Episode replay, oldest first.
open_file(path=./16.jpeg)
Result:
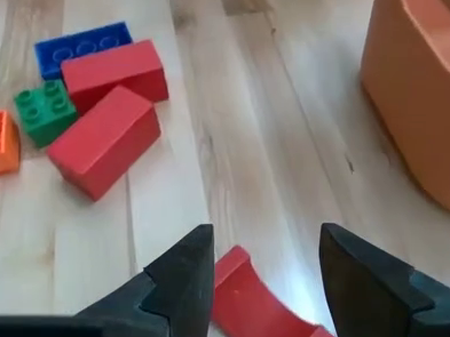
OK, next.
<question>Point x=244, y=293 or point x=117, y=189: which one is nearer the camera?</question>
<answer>point x=244, y=293</answer>
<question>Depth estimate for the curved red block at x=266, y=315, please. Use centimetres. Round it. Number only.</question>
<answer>18</answer>
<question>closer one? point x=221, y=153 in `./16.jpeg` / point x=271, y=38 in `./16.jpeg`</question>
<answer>point x=221, y=153 in `./16.jpeg`</answer>
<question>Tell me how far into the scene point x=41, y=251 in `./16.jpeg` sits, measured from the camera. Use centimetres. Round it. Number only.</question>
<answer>20</answer>
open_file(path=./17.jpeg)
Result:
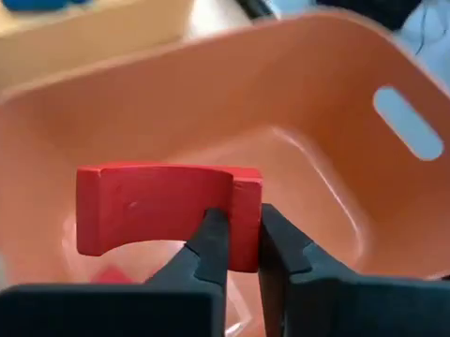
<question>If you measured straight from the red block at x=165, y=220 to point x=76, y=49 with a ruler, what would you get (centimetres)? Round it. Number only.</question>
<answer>24</answer>
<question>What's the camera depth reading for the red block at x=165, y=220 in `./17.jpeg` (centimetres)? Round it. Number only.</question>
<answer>11</answer>
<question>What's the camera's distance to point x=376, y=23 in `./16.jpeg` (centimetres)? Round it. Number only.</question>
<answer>22</answer>
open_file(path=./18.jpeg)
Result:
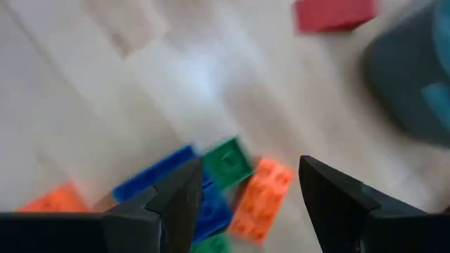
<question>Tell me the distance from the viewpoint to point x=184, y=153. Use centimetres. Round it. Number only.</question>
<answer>17</answer>
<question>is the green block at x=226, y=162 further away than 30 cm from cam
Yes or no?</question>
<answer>no</answer>
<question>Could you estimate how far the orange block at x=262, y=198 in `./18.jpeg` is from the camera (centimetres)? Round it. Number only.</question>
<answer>18</answer>
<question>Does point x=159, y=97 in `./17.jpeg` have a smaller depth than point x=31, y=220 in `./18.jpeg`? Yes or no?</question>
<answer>no</answer>
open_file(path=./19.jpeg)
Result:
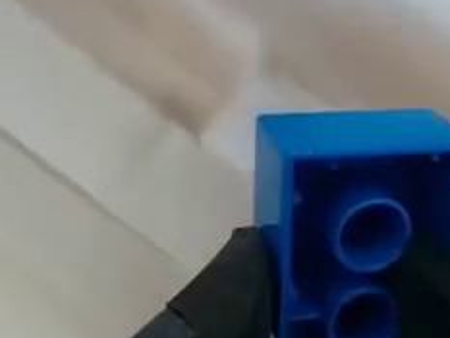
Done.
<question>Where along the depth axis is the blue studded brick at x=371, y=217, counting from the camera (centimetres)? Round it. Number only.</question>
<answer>10</answer>
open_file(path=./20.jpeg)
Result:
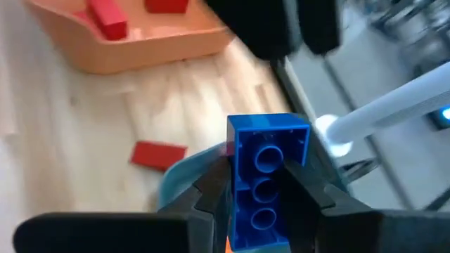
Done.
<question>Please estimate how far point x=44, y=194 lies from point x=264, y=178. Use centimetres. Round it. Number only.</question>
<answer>25</answer>
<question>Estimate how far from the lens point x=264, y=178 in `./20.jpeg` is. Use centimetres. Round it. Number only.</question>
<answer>10</answer>
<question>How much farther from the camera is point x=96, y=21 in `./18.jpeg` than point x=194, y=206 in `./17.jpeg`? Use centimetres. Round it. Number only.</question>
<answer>7</answer>
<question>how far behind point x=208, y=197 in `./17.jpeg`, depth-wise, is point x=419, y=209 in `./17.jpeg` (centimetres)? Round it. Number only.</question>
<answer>11</answer>
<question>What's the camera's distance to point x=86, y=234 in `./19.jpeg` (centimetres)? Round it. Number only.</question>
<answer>25</answer>
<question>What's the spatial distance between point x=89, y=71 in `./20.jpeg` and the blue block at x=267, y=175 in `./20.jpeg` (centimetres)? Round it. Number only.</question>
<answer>28</answer>
